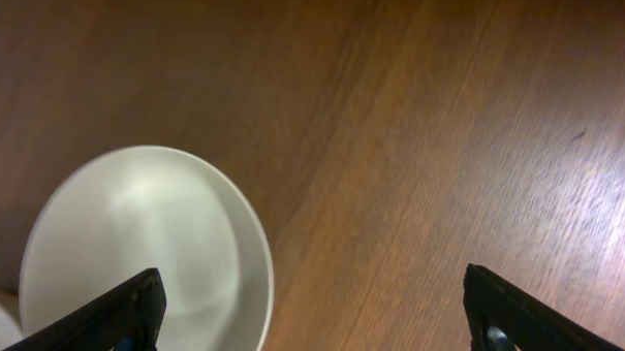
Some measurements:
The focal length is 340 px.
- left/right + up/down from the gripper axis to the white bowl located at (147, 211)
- 0.143m to the left, then 0.091m down
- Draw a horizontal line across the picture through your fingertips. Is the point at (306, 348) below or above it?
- below
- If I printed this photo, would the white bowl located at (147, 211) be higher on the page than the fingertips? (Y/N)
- Y
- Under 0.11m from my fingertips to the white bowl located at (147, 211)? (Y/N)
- N
